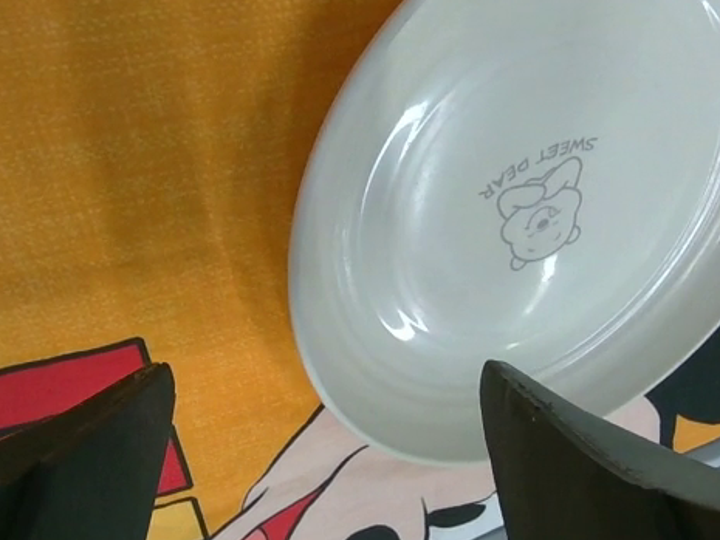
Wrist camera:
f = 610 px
Query: whats closer to the camera the surface at (19, 143) or the surface at (158, 316)
Answer in a sentence.
Result: The surface at (19, 143) is nearer.
Query: distance the surface at (19, 143) and the surface at (589, 494)
Roughly is fine. Tell me briefly.
Result: About 14 cm.
Query: I'm wondering how far the surface at (550, 209) is from the surface at (553, 47). Roughly is fine. Tell me briefly.
Result: Estimated: 6 cm.
Query: how much further is the surface at (550, 209) than the surface at (589, 494) from the cam
Roughly is fine. Answer in a sentence.
Result: It's 13 cm farther away.
Query: How far would I have to move to get from the surface at (367, 392) to the surface at (158, 316) in a straight line? Roughly is fine. Tell me briefly.
Result: ~7 cm
Query: At what distance from the camera does the surface at (553, 47) appear? Roughly is fine. Tell me briefly.
Result: 18 cm from the camera.
